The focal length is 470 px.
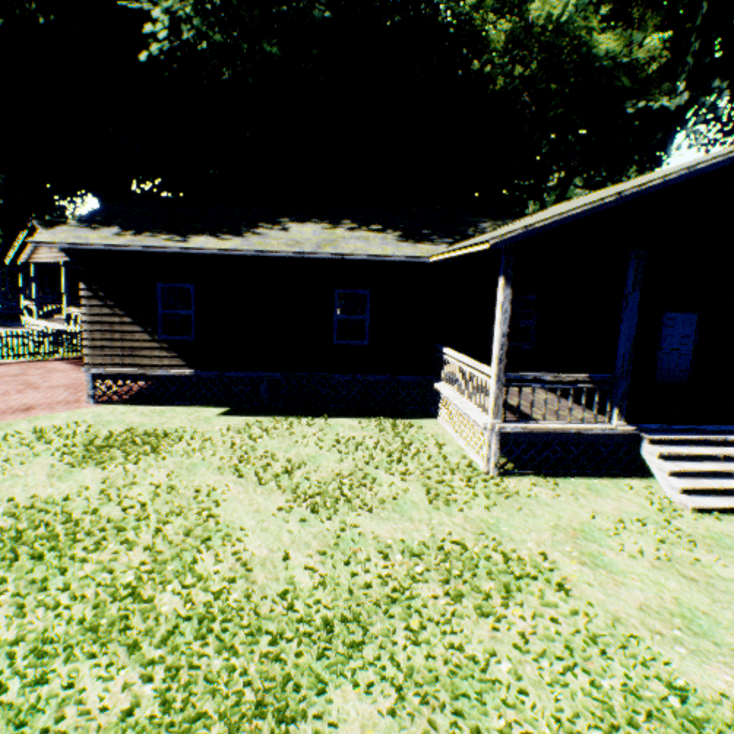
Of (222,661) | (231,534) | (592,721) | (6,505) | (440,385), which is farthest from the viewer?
(440,385)

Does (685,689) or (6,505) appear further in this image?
(6,505)

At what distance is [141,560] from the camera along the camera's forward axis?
19.3 feet

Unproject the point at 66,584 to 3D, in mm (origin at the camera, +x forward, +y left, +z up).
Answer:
(5387, 3544, -2551)

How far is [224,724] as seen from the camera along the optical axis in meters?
3.84

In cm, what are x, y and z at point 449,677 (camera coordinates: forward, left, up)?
(447, -76, -290)

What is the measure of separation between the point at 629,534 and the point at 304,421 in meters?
7.64

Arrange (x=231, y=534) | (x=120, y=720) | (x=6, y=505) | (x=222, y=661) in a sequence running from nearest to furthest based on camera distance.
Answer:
(x=120, y=720)
(x=222, y=661)
(x=231, y=534)
(x=6, y=505)

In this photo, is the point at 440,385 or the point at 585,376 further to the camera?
the point at 440,385

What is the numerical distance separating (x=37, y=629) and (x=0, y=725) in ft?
3.71

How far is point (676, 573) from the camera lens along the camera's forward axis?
6462 mm

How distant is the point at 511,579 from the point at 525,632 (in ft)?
3.12

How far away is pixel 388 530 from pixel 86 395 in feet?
38.0

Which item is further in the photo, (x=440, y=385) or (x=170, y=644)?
(x=440, y=385)

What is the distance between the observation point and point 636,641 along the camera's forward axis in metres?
5.08

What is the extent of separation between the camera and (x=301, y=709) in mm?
4001

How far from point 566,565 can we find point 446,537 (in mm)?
1614

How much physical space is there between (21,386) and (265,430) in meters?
9.52

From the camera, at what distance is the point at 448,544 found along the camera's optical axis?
6850mm

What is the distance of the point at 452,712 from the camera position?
13.5ft

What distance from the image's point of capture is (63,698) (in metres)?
3.92

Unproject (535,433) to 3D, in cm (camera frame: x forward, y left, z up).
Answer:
(948, -332, -131)

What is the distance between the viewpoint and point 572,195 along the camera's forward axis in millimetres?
61036
